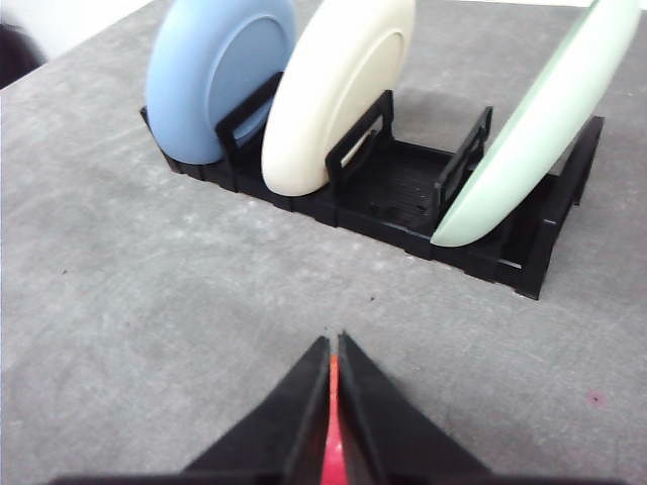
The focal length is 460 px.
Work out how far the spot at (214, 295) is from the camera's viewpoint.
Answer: 38.5 cm
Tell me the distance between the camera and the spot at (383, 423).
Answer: 8.0 cm
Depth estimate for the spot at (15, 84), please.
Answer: 76.9 cm
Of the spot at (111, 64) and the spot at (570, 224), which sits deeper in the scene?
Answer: the spot at (111, 64)
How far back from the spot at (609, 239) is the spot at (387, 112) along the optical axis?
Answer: 6.9 cm
